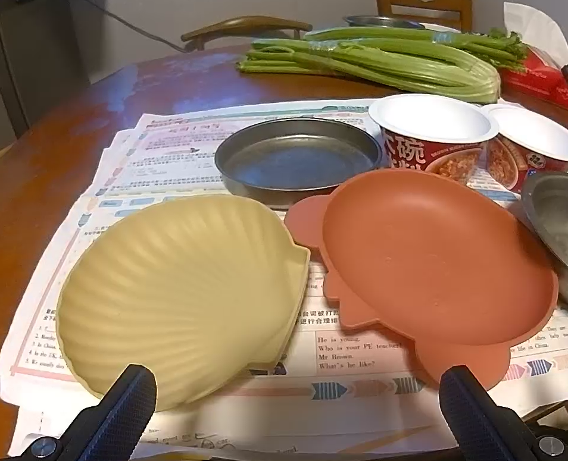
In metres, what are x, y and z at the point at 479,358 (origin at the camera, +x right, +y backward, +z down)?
(0.089, -0.142, 0.057)

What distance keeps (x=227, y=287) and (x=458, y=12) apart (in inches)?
59.84

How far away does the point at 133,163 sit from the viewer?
348 millimetres

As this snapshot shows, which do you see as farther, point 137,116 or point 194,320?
point 137,116

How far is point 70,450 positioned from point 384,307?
166mm

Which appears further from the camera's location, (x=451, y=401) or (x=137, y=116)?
(x=137, y=116)

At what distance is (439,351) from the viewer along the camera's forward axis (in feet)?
0.488

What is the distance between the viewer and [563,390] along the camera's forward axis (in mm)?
143

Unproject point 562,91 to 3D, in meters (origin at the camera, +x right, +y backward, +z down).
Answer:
(0.464, -0.457, -0.251)

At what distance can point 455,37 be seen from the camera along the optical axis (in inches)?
18.73

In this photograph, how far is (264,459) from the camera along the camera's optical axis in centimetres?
13.8

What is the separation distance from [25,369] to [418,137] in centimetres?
30.0

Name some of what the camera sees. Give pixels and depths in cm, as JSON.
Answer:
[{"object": "shell plate", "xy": [183, 300], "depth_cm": 20.9}]

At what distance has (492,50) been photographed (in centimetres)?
44.1

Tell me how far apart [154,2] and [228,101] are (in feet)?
3.589

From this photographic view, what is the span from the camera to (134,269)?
220mm

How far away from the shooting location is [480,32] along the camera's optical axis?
114.7cm

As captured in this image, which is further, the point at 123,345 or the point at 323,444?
the point at 123,345
